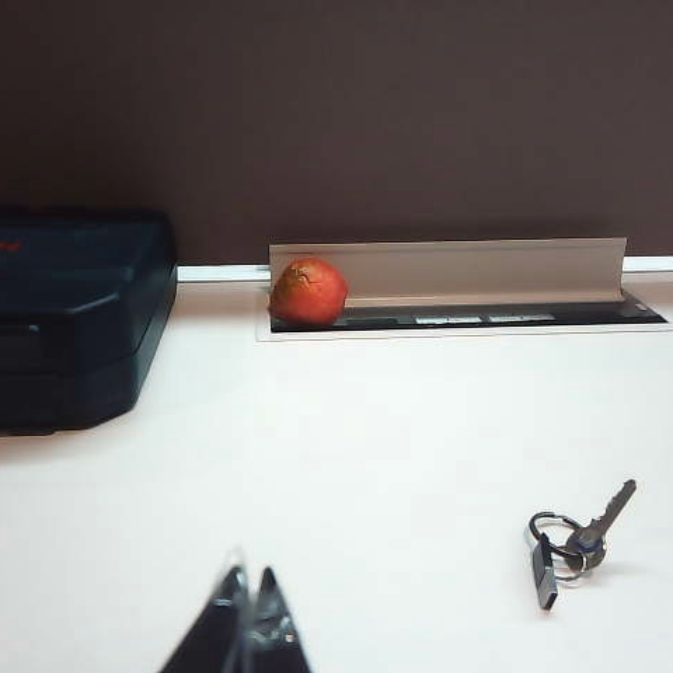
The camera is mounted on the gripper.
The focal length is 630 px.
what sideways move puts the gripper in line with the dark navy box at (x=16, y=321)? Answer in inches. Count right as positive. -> -7.0
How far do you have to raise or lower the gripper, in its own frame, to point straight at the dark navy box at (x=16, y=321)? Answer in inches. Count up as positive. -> -4.2
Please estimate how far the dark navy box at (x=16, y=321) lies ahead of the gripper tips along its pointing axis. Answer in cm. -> 29.1
